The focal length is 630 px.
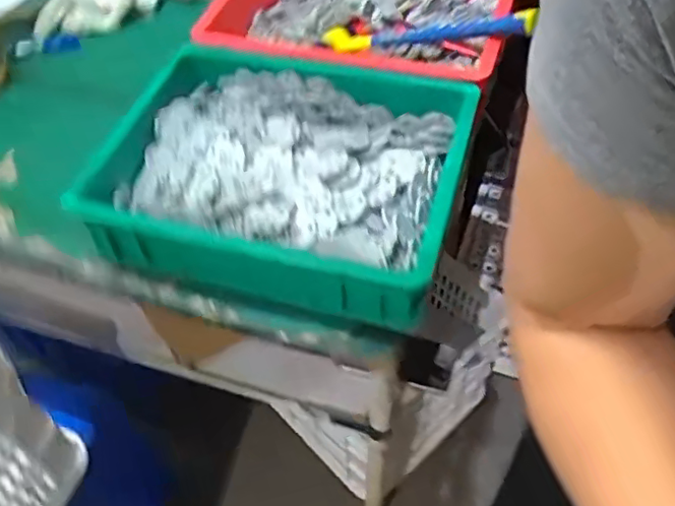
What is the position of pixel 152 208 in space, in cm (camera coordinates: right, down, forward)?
(-18.9, -4.5, 63.7)

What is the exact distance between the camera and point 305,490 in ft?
3.942

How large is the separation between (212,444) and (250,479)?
10.1 centimetres

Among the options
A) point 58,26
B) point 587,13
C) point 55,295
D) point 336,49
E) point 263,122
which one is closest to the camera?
point 587,13

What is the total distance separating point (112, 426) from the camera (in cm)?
108.2

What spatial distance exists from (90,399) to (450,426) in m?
0.690

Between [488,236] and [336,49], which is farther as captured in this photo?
[488,236]

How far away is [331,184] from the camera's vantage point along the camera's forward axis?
0.604 m

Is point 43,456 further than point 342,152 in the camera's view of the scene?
Yes

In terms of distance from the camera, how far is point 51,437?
32.28 inches

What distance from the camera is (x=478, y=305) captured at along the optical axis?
3.838ft

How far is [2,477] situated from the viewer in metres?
0.759

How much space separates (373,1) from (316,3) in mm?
78

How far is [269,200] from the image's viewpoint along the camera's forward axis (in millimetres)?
592

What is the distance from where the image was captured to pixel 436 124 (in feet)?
2.192

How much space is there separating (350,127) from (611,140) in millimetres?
482

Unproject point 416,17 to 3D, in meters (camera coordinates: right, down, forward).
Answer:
(0.103, -0.308, 0.827)

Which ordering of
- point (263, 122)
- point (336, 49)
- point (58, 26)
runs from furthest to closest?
point (58, 26) → point (336, 49) → point (263, 122)

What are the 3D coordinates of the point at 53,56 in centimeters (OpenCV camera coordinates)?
(-46.3, -32.0, 100.5)

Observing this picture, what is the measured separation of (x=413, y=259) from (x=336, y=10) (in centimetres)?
44.9

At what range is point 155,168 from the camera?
2.313 feet

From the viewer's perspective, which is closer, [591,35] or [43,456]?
[591,35]

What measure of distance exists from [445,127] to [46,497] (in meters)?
0.710
